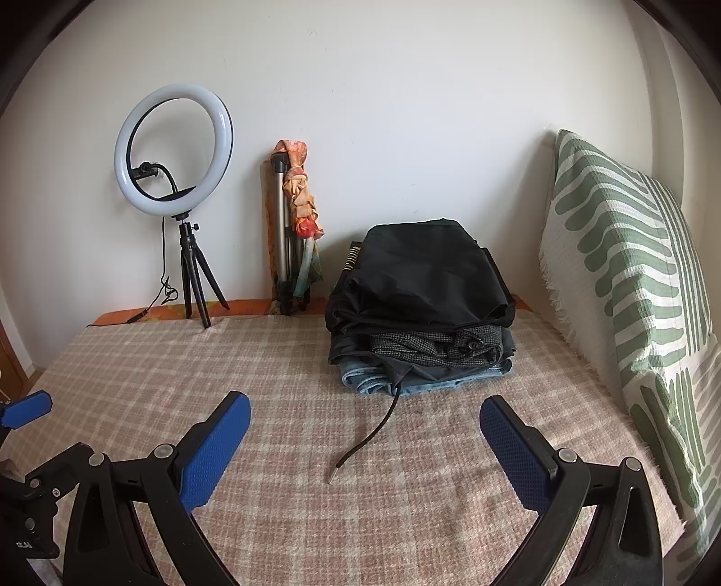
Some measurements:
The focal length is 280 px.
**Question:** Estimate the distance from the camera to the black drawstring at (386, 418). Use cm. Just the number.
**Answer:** 29.1

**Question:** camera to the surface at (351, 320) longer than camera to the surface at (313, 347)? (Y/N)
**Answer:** N.

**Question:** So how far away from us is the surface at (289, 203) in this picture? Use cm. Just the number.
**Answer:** 43.6

